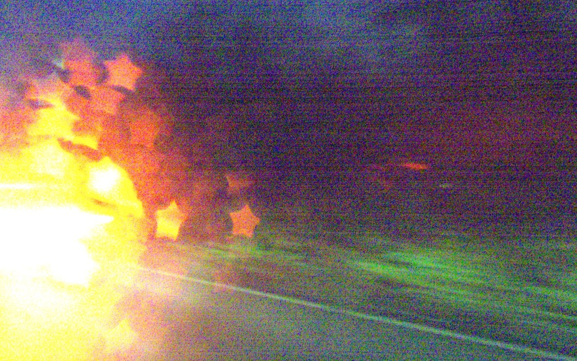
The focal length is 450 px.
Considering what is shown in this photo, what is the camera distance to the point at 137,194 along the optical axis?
61.0 feet

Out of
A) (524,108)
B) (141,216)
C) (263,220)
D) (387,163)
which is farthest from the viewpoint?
(387,163)

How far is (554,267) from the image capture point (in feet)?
24.0

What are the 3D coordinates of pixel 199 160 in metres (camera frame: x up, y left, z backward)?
(0.69, 3.22, -15.99)

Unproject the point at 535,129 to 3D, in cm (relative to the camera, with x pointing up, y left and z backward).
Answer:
(110, -544, -1032)

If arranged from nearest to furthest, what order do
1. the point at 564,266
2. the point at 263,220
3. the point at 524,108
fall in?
the point at 564,266 < the point at 524,108 < the point at 263,220

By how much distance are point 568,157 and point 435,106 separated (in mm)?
2833

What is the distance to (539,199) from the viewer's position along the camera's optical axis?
347 inches

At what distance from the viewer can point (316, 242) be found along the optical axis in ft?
32.6

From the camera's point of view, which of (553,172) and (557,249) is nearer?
(557,249)

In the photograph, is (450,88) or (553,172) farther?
(450,88)

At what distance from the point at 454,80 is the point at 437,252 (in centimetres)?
488

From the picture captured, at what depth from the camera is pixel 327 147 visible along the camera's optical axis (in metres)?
12.9

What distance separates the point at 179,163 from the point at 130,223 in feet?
36.7

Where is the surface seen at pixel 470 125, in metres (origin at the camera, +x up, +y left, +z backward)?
(1.15, -3.94, -10.05)

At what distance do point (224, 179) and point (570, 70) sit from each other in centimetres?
994

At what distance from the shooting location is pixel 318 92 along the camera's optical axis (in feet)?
42.0

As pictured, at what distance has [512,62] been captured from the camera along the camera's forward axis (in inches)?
393

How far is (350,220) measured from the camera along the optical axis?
1021cm

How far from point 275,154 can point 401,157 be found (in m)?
4.04

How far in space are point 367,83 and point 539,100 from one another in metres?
4.75

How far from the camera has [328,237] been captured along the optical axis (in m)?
10.1
